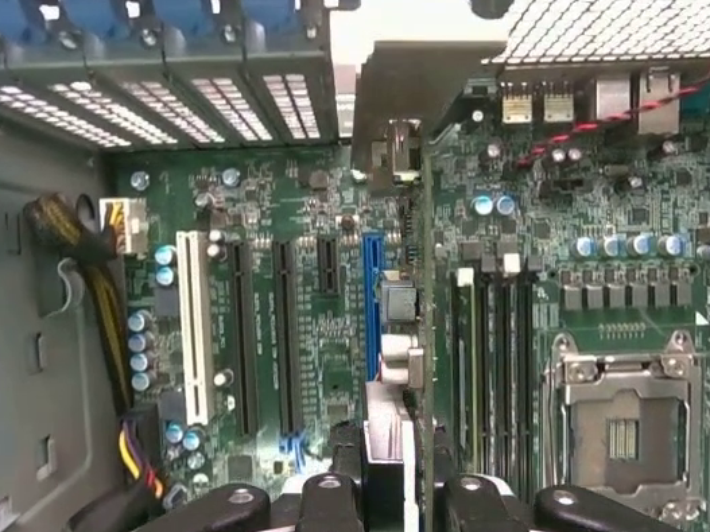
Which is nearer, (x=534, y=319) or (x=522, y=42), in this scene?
(x=522, y=42)

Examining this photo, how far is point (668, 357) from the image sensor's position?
24.3 cm

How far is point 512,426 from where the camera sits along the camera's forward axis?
0.245 m

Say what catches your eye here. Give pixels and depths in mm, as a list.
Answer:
- processor socket [624,430]: 245 mm
- gpu [396,353]: 126 mm

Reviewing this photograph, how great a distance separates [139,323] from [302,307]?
7.4 cm

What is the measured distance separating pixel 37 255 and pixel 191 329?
0.224 feet

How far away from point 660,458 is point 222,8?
0.261m

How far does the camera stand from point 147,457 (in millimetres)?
226

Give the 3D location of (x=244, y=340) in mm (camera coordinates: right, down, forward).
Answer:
(-51, 34, 244)

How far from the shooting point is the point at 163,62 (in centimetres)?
13.8

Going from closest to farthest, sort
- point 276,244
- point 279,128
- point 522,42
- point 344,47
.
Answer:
point 344,47
point 522,42
point 279,128
point 276,244

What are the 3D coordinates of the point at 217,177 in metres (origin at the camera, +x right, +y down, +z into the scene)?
(-0.063, -0.040, 0.244)

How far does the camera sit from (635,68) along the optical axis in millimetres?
211

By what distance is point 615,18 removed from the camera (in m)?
0.168

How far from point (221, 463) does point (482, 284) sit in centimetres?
14.7

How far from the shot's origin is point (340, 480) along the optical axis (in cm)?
10.8

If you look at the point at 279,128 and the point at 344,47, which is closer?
the point at 344,47

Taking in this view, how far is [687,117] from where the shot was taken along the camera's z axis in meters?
0.244
